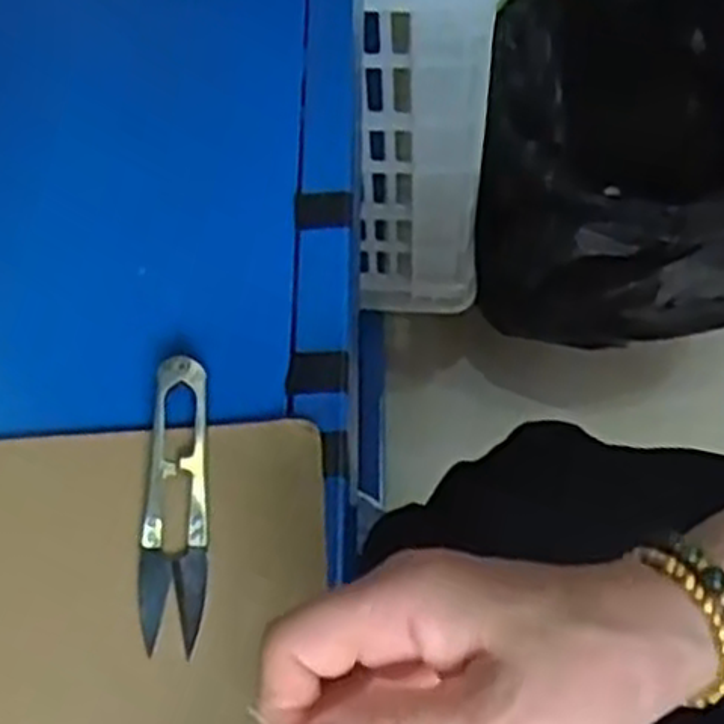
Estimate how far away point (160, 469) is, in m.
0.354
